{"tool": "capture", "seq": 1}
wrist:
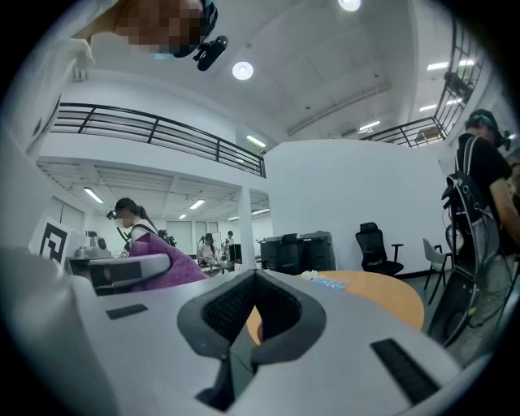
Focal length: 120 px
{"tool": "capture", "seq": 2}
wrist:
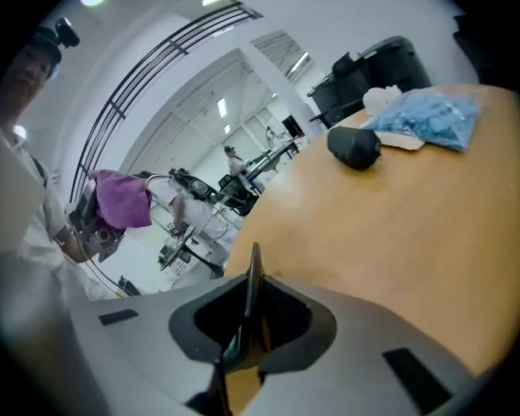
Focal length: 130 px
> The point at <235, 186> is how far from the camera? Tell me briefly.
About 8.5 ft.
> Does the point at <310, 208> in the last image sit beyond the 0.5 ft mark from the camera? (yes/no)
Yes
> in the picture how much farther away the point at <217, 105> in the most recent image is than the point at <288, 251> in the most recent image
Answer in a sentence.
It's 8.0 ft deeper.
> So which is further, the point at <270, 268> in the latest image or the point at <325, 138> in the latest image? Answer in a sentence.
The point at <325, 138> in the latest image is farther.
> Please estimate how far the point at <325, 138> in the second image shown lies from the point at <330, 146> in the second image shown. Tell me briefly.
Looks like 0.9 ft.
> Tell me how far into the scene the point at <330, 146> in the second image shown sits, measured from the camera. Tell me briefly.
Roughly 0.8 ft.
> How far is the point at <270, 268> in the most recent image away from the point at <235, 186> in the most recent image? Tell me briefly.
8.2 ft
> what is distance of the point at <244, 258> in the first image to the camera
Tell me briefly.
Maybe 8.6 ft.
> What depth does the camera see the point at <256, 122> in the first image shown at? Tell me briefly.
13.5 ft.
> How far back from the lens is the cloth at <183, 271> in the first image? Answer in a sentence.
That's 0.5 ft.
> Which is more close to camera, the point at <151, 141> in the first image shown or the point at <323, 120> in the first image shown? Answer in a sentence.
The point at <151, 141> in the first image shown is closer to the camera.
